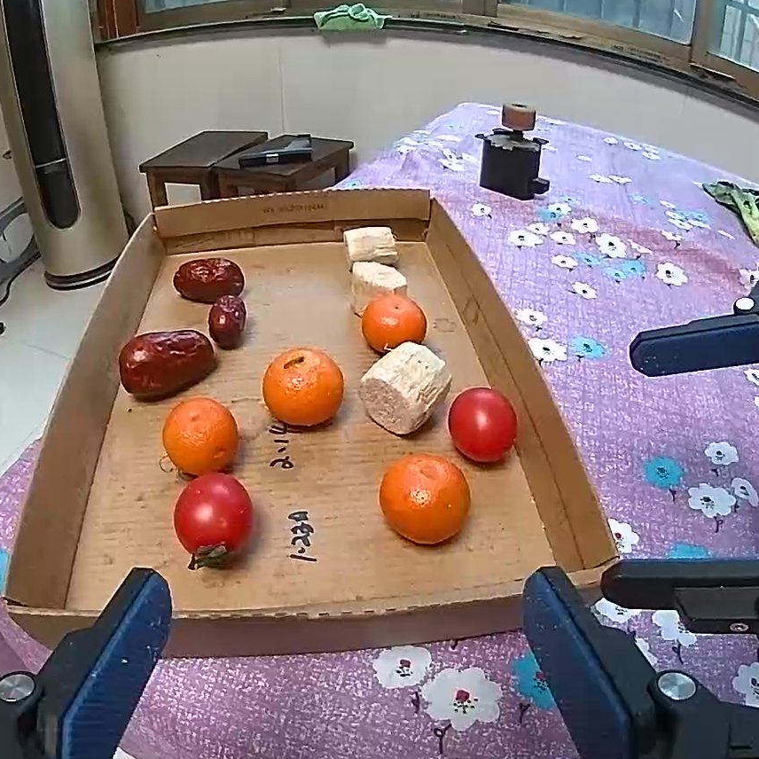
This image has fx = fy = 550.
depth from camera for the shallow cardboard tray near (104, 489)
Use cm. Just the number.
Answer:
22.7
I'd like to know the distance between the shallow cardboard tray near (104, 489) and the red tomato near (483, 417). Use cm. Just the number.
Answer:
16.7
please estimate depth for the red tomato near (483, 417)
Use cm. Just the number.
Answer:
22.1
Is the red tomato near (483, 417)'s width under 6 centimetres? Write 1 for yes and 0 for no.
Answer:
1
